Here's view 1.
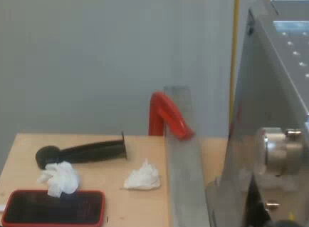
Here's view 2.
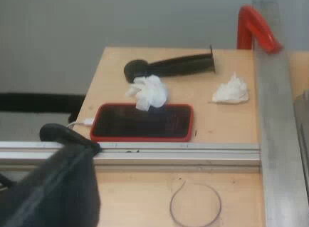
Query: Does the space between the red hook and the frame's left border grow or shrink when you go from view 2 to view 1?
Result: Shrink
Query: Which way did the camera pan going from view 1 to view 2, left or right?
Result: Left
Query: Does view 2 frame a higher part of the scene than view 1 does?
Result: No
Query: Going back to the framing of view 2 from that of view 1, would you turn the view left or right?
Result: Left
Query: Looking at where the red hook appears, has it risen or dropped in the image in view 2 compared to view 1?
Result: Risen
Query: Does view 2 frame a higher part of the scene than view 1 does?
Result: No
